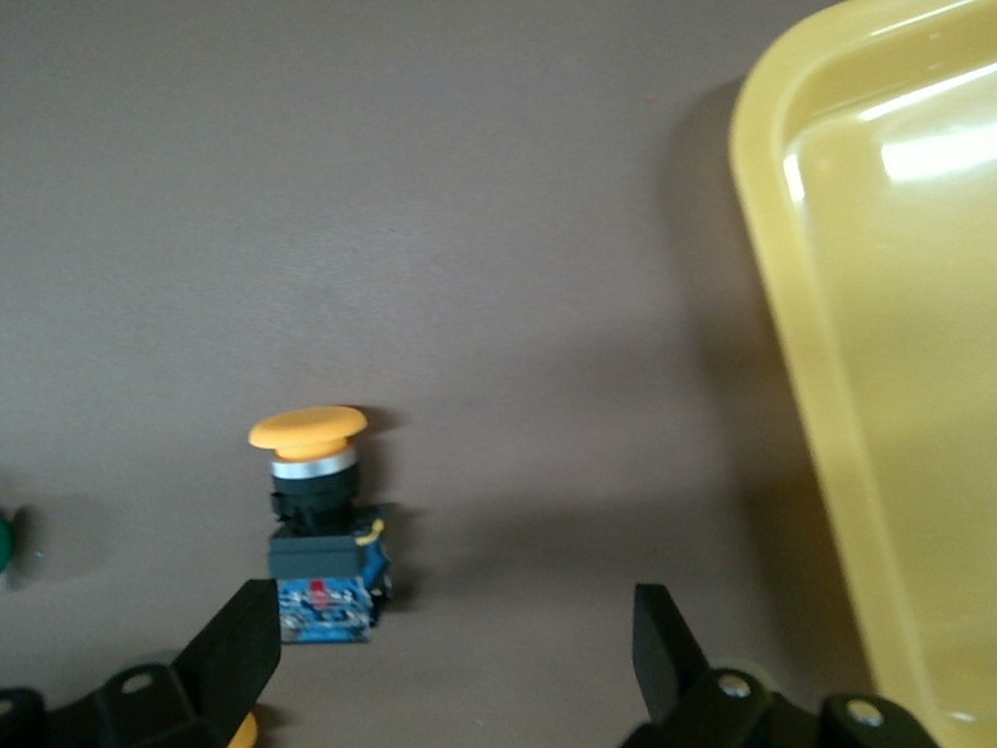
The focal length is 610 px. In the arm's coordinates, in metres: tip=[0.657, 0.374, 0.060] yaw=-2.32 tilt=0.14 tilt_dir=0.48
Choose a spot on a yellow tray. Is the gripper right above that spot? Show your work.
Yellow tray: pixel (887, 312)
Spot straight below the gripper: (493, 523)
Error right in the picture ≈ 0.136 m
Error up in the picture ≈ 0.076 m
Picture right, in the arm's axes = (cos(yaw), sin(yaw)) = (cos(-2.32), sin(-2.32)) = (-0.681, -0.732)
Picture up, in the arm's axes = (-sin(yaw), cos(yaw)) = (0.732, -0.681)
Move = error right × picture right + error up × picture up = 0.136 × (-0.681, -0.732) + 0.076 × (0.732, -0.681) = (-0.037, -0.151) m
Goal = tip + move = (0.657, 0.374) + (-0.037, -0.151) = (0.620, 0.223) m
Length of the move = √((-0.037)² + (-0.151)²) = 0.155 m
Lined up (within 0.02 m)? 0.155 ≥ 0.02, so no
